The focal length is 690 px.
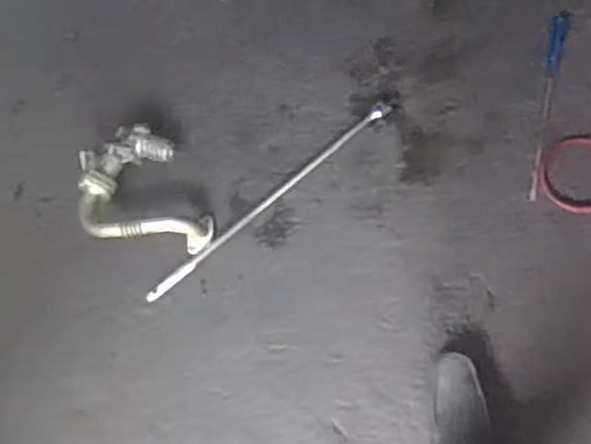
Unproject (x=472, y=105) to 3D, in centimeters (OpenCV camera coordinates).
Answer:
(35.2, -23.1, 133.0)

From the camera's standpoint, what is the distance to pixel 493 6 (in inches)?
53.72

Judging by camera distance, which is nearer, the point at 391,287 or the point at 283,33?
the point at 391,287

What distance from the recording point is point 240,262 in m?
1.320

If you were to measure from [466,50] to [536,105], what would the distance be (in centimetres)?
18.4

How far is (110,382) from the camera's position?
133.0 cm

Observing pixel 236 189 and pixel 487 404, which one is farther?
pixel 236 189

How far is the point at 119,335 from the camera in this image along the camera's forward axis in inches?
52.23

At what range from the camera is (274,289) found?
1301mm

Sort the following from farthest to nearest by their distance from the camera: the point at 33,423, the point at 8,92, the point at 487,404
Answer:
the point at 8,92
the point at 33,423
the point at 487,404

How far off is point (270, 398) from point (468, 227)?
467 millimetres

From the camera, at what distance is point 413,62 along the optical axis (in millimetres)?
1368

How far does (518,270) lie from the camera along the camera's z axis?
123.0 cm

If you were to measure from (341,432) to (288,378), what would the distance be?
0.131m

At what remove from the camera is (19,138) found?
1.480 meters

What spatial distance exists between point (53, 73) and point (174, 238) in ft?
1.565

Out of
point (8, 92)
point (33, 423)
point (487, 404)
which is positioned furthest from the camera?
point (8, 92)

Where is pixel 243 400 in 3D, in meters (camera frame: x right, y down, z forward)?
(-0.083, 0.310, 1.291)

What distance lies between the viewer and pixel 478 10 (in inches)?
53.88

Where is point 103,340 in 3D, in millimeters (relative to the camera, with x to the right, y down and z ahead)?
(-330, 204, 1333)

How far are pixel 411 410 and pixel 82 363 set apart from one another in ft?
1.926

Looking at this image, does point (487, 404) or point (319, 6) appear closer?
point (487, 404)

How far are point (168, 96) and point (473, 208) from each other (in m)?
0.648
